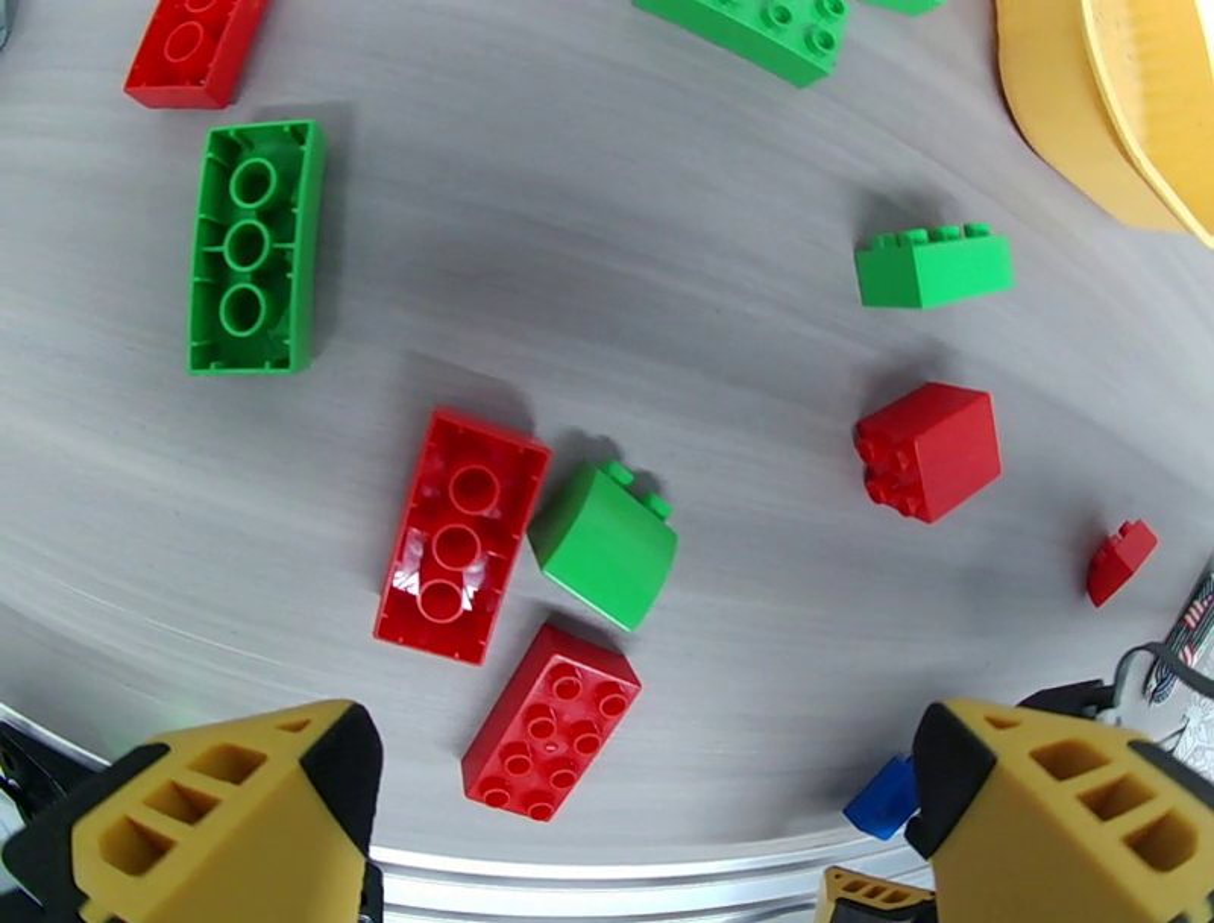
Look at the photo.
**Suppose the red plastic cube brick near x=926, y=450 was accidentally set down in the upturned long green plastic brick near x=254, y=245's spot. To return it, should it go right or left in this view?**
right

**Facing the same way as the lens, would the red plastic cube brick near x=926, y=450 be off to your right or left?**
right

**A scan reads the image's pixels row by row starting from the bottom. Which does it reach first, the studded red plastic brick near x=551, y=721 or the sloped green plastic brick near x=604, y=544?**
the studded red plastic brick

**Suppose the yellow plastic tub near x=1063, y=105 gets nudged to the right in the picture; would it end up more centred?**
no

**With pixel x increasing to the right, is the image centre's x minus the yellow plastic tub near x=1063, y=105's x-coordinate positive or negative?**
negative

